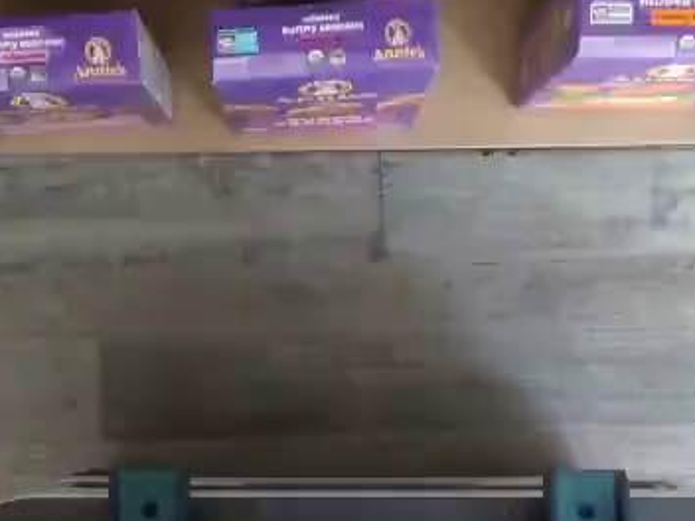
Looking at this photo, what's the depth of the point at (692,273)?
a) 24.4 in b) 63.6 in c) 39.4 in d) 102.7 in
c
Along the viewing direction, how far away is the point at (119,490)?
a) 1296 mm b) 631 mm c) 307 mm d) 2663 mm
b
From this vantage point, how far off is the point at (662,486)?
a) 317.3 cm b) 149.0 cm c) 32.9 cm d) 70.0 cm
d
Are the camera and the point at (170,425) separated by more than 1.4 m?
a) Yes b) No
b
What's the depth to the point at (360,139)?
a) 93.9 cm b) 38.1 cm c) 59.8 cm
a
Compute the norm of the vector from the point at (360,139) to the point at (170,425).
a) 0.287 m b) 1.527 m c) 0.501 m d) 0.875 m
a
